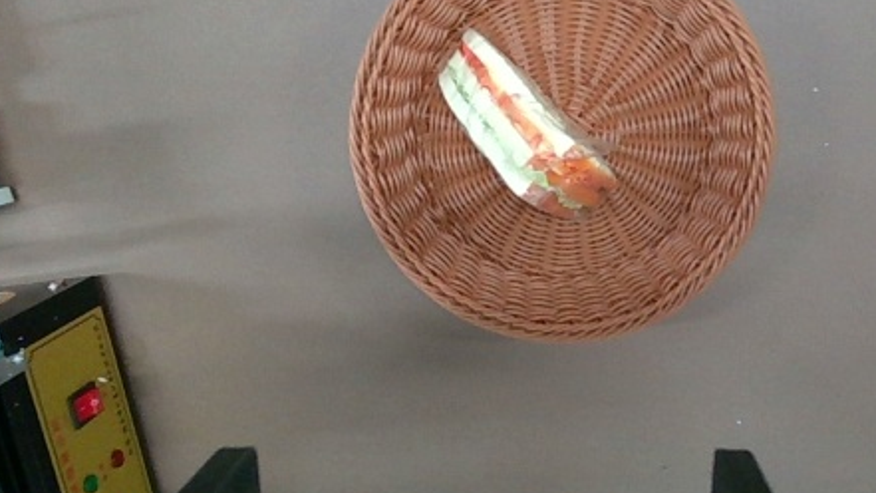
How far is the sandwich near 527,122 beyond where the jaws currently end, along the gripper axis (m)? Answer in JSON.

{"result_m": 0.326}

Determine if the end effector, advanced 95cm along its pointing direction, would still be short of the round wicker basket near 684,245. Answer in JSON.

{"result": false}

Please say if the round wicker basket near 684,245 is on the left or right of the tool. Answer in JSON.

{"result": "right"}

